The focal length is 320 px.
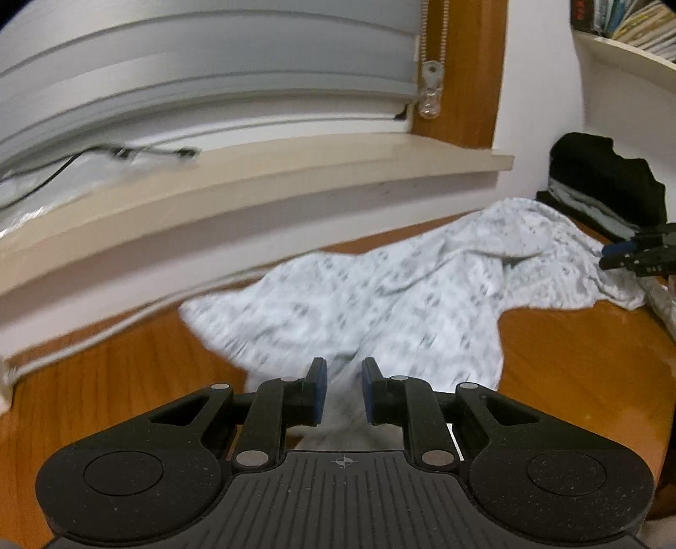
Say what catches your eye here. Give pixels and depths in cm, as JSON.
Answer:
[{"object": "tabletop", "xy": [571, 363], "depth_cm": 22.7}]

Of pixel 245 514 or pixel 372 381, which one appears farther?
pixel 372 381

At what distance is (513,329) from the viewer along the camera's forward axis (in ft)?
0.864

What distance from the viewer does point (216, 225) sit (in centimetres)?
28.1

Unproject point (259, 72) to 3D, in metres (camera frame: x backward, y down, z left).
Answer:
(-0.278, -0.236, 0.094)

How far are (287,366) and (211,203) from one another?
0.446 ft

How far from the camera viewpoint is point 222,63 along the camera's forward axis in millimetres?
249

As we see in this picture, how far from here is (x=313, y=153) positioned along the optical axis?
29.8 cm

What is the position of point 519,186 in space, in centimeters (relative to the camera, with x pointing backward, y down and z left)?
(-56.8, -21.5, -36.2)

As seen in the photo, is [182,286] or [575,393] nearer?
[575,393]

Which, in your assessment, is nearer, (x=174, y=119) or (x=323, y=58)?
(x=174, y=119)

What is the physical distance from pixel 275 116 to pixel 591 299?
43.6cm

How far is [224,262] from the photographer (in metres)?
0.303

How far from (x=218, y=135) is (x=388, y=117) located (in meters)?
0.256

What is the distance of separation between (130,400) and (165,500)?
0.622 ft

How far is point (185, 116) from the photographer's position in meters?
0.269

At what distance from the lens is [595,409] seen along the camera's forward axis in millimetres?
187

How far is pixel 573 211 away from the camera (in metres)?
0.567
